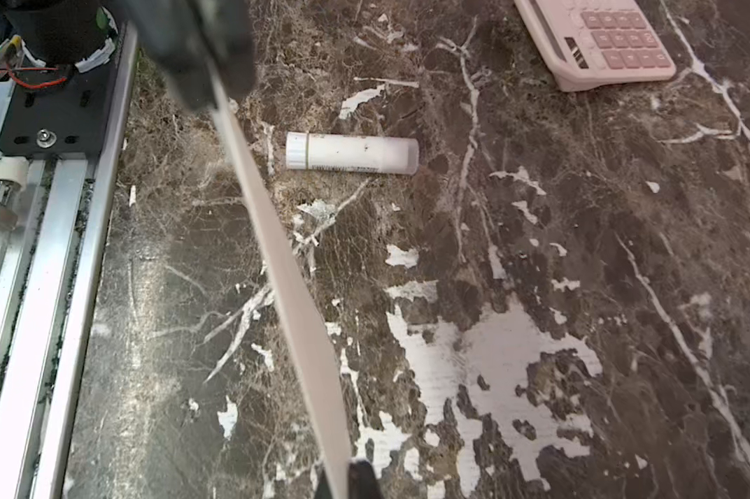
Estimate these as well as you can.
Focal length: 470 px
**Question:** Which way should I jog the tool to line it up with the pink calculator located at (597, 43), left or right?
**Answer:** right

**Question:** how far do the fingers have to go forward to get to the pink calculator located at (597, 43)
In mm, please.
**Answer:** approx. 350 mm

